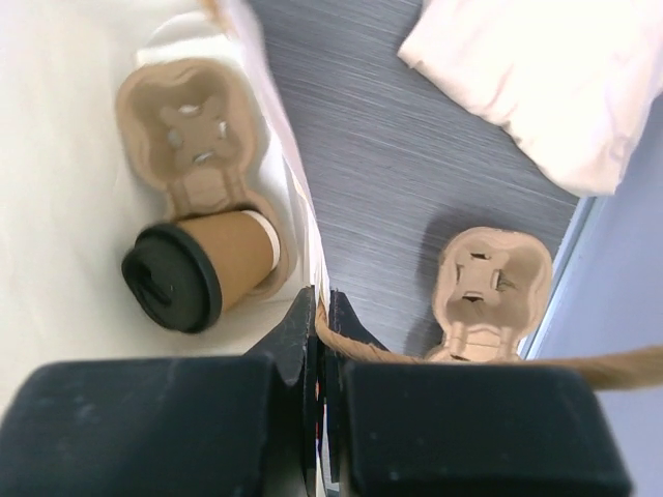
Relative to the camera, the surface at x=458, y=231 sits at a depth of 41.1 centimeters.
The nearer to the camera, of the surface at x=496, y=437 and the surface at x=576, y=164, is the surface at x=496, y=437.
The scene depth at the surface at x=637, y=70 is 36.2 centimeters.
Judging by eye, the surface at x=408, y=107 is 38.8 centimeters from the camera.
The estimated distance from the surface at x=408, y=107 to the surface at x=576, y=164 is 16.8 centimeters.
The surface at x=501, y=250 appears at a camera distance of 37.4 centimeters.
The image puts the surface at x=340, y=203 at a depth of 40.1 centimeters.
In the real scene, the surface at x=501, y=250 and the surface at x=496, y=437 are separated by 37.2 centimeters, point to point.
